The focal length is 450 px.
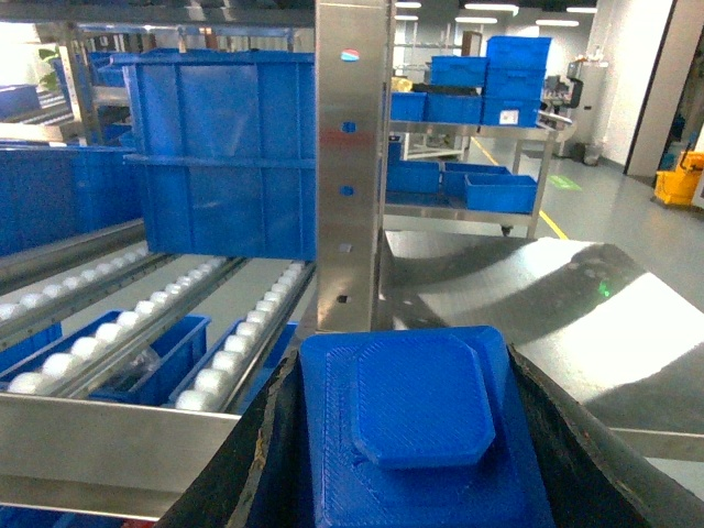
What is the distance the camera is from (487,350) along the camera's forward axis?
86 millimetres

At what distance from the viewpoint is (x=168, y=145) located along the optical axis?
0.74 metres

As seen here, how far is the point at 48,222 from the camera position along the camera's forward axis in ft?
2.49

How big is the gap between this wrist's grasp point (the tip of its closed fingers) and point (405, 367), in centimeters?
2.4

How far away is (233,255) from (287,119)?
10.23 inches

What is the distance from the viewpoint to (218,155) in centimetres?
73.8

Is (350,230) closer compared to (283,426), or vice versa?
(283,426)

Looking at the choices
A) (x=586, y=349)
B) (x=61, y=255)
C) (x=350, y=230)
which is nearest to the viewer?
(x=350, y=230)

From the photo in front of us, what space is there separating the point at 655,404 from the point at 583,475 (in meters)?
0.56

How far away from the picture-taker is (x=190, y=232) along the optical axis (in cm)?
79.0

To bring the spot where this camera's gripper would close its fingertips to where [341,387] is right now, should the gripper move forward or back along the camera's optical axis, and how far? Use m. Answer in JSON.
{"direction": "back", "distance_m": 0.024}

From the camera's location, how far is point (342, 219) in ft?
1.22

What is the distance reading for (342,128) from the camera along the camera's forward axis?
0.34 m

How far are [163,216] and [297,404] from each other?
792mm

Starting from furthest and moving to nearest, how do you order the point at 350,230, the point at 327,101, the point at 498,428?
the point at 350,230 → the point at 327,101 → the point at 498,428

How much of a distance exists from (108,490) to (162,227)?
544 mm

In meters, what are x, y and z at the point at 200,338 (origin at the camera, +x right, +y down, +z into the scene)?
(-0.490, 0.196, 1.359)

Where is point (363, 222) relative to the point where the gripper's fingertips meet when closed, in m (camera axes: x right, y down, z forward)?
(-0.007, -0.066, 0.273)

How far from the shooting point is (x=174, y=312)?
607 millimetres

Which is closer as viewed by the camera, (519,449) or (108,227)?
(519,449)

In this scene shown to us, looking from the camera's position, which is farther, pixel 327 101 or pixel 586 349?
pixel 586 349

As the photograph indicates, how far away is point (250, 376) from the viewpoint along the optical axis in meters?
0.48

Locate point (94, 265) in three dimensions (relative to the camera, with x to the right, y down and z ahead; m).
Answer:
(-0.424, -0.014, 0.706)

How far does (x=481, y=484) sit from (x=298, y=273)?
0.69 m

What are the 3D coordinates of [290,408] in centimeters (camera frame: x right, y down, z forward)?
(-1.2, 2.3, 7.6)

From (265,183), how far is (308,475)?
0.70 meters

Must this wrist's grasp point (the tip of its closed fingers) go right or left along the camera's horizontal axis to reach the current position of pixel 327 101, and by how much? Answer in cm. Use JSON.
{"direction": "left", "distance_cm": 3.4}
